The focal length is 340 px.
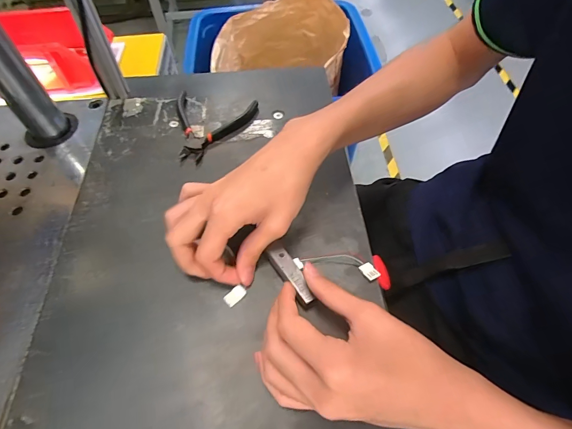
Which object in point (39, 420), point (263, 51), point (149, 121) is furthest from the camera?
point (263, 51)

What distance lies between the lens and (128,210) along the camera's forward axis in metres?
0.352

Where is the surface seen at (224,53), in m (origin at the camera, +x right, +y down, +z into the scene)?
(-0.156, -0.410, 0.868)

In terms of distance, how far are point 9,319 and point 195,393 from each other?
7.00 inches

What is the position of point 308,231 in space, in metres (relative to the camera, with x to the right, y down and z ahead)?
(0.023, 0.017, 0.342)

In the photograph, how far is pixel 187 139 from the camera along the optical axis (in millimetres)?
407

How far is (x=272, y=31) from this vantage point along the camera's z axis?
953 mm

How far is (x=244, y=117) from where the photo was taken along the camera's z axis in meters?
0.426

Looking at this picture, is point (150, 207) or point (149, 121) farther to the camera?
point (149, 121)

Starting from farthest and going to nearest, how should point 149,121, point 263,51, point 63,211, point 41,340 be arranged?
point 263,51 > point 149,121 > point 63,211 > point 41,340

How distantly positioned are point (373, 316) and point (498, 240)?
0.765 feet

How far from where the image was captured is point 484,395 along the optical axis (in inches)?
8.96

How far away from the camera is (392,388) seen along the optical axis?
0.213m

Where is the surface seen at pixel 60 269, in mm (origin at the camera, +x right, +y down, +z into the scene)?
(-210, 51, 315)

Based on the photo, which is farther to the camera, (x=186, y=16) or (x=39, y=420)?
(x=186, y=16)

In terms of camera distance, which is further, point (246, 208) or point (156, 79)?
point (156, 79)

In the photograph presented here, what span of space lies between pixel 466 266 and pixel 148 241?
35.3cm

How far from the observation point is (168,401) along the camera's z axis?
25.3 centimetres

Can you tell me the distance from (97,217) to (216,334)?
0.582 ft

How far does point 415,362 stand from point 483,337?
0.209 metres

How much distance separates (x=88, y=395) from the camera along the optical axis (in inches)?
9.90

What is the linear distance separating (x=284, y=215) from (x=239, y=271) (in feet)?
0.210

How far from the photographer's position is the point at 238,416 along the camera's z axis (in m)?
0.254
